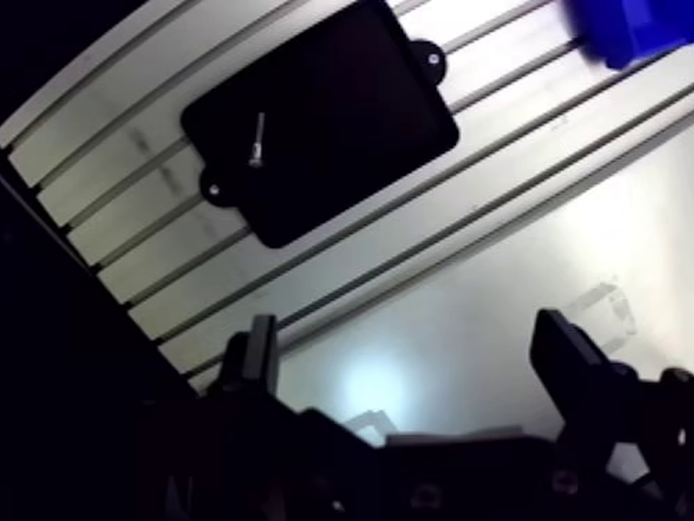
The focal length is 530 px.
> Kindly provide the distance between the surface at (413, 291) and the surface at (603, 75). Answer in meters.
Estimated: 0.284 m.
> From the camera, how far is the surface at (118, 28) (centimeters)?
40.0 cm.
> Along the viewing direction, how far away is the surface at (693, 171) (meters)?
I'd estimate 0.478 m.
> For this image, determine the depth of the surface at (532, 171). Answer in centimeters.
About 47.9 cm.
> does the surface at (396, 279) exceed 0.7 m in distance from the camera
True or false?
false
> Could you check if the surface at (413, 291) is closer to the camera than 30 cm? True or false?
false
